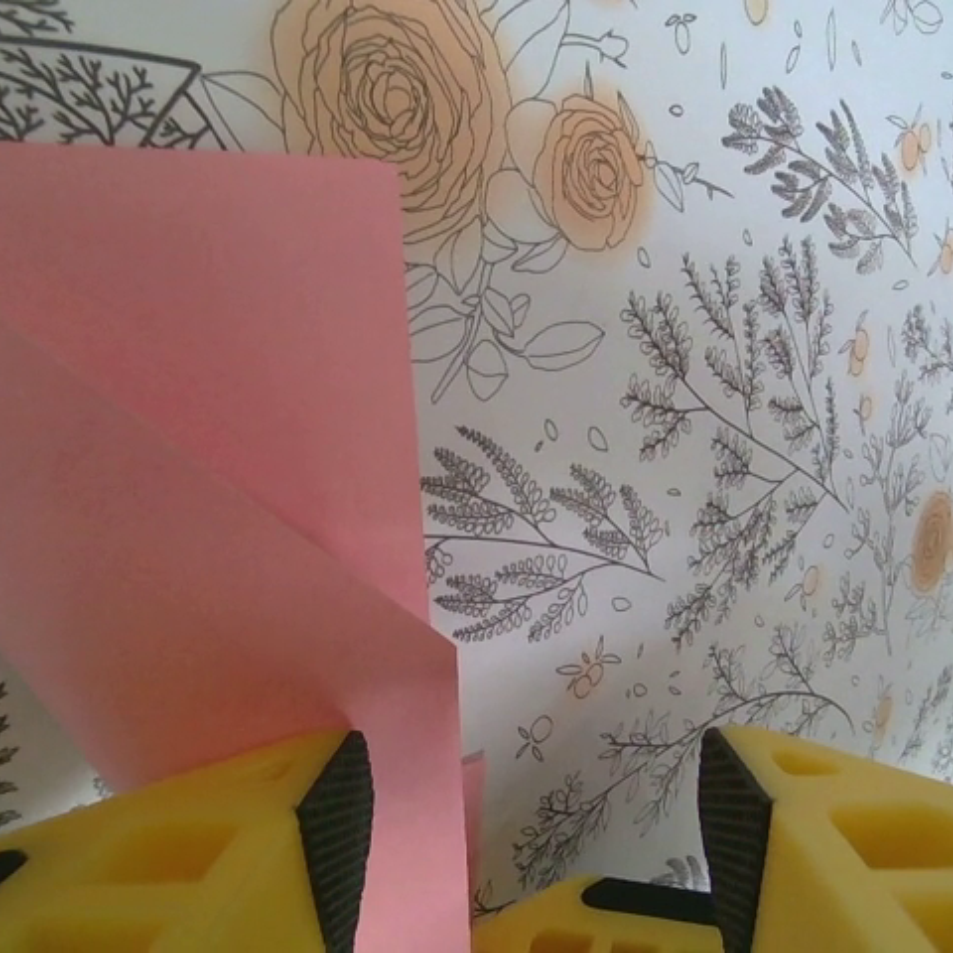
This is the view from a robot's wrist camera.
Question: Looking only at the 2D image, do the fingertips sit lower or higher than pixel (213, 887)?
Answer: higher

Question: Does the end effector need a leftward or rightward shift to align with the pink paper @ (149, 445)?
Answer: left

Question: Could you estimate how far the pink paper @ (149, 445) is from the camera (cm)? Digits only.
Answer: 9.1

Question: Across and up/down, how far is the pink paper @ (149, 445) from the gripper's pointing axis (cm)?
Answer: 4.6 left, 3.6 up

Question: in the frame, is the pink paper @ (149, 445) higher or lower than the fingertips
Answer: higher

